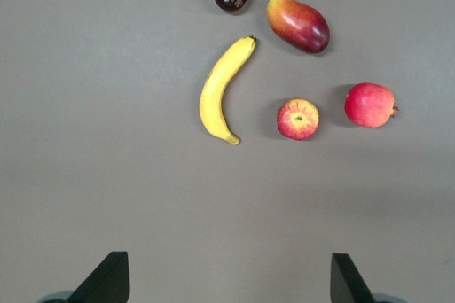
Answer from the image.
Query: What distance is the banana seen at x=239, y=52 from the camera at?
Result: About 0.583 meters.
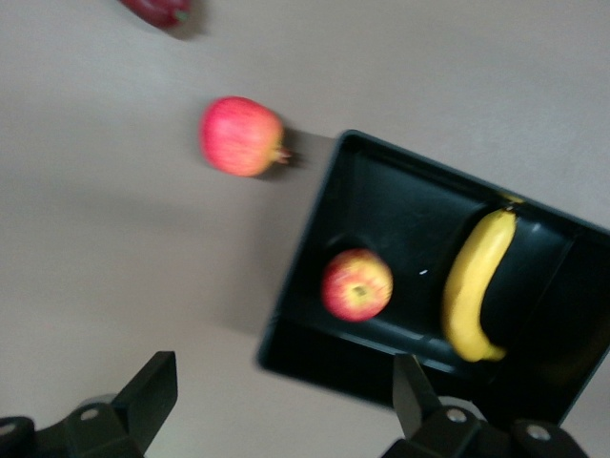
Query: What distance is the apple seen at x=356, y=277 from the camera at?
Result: About 0.372 meters.
